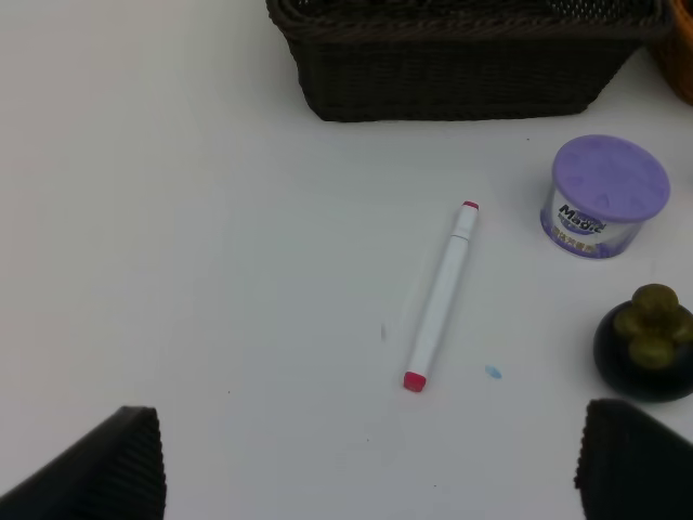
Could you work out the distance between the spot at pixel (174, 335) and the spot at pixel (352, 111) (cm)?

around 28.4cm

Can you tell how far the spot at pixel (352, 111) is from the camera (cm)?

around 65.7cm

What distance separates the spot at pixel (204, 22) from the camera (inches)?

around 30.6in

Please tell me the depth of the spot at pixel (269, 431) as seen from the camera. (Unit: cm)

around 48.5cm

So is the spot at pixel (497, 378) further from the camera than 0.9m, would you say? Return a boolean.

false

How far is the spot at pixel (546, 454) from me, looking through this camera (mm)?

around 486mm

